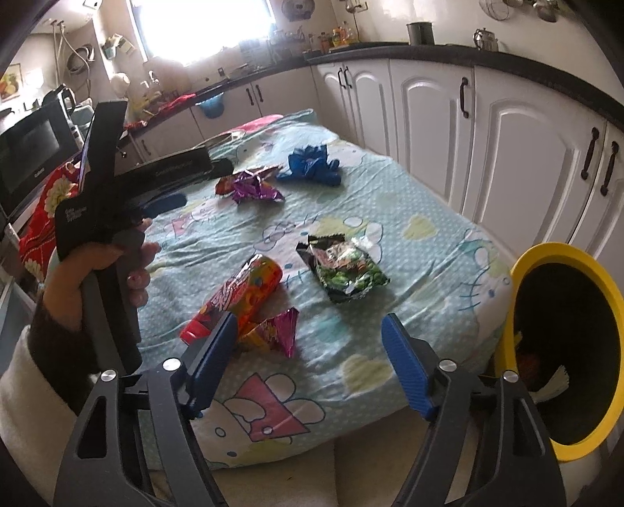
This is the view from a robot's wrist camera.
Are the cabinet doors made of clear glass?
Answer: No, they are solid white panels.
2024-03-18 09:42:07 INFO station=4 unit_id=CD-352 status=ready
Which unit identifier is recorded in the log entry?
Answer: The recorded unit identifier is CD-352.
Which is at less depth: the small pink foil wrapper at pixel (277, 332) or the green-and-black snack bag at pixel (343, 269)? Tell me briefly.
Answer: Looks like the small pink foil wrapper.
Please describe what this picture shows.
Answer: In a kitchen with white cabinets, several colourful wrappers lie on a patterned light blue cloth, with black and blue gripper jaws in the foreground and a hand holding a black device at the left.
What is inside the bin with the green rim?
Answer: The rim is yellow; something whitish is inside.
